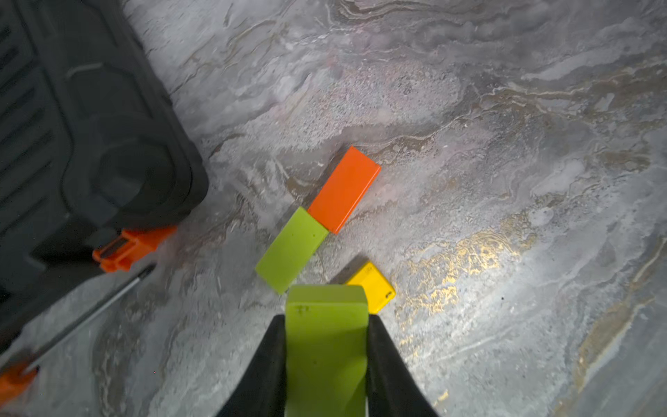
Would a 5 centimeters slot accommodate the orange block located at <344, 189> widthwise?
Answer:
yep
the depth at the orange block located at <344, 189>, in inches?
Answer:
7.1 inches
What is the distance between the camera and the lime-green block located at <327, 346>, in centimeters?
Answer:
8.0 centimeters
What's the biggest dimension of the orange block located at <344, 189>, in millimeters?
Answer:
60 millimeters
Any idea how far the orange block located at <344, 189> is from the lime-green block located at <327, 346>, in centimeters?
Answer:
11.3 centimeters
